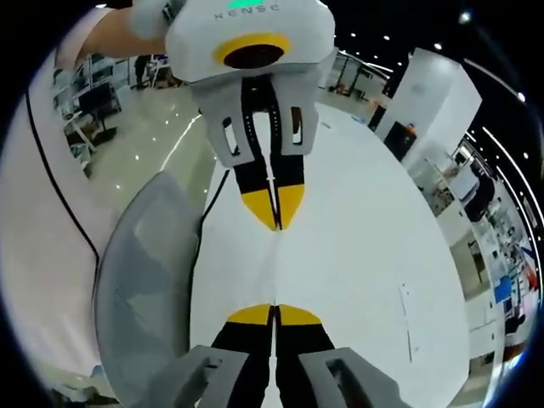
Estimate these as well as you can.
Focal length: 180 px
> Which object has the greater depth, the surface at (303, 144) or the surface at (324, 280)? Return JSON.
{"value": "surface at (324, 280)"}
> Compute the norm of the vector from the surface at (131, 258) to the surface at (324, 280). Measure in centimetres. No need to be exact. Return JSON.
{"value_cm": 41}
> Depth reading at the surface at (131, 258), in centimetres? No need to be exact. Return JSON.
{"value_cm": 23}
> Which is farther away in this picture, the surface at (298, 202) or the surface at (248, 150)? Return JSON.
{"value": "surface at (298, 202)"}
